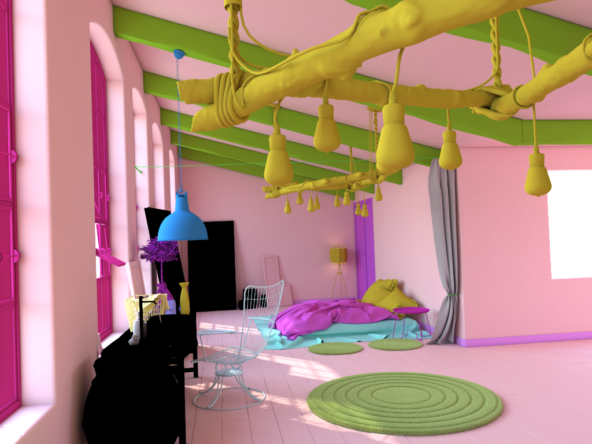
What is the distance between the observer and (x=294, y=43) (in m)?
5.20

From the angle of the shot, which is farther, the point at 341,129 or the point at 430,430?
the point at 341,129

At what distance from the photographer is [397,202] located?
1016 centimetres

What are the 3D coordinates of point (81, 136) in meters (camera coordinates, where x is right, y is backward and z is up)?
(-1.63, -3.91, 0.70)

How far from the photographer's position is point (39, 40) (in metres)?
3.18

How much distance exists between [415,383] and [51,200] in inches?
163

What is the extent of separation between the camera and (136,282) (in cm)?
574

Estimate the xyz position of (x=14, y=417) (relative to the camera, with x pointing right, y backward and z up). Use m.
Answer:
(-1.59, -2.89, -1.07)

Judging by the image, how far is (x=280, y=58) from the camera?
5483 millimetres

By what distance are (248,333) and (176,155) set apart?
5.16 m

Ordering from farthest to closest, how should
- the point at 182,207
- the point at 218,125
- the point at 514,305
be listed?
1. the point at 514,305
2. the point at 182,207
3. the point at 218,125

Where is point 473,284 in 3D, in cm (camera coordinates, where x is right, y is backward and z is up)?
(261, -751, -83)

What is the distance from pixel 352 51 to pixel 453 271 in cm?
670

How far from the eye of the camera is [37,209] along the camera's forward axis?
315 cm

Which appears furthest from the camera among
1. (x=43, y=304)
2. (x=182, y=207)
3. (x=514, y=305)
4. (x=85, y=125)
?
(x=514, y=305)

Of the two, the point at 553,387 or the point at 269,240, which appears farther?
the point at 269,240

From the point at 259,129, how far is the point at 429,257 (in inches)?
147

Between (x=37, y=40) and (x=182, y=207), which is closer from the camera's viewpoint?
(x=37, y=40)

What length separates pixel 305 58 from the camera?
4.97 feet

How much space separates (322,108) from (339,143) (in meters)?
0.14

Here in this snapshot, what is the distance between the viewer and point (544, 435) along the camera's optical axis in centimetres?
415

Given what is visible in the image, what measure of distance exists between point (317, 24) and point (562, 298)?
569cm

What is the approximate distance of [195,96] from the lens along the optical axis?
1862mm
